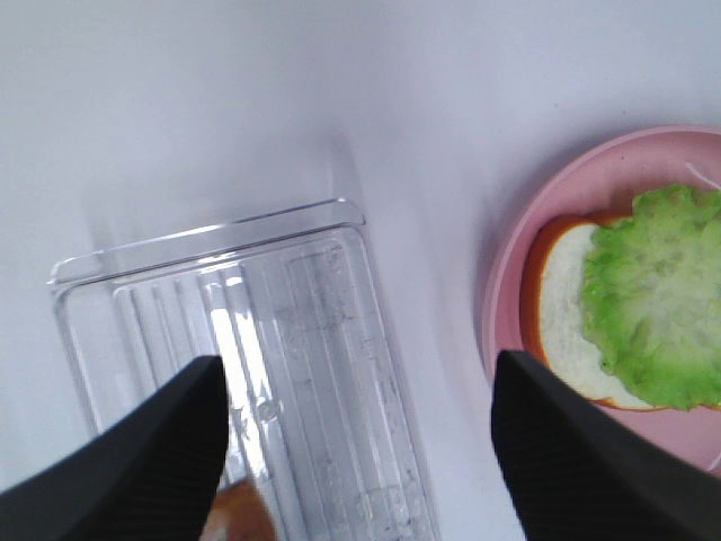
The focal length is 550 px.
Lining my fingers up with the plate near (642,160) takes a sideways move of 6.0 in right.
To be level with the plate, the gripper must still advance 7.4 in.
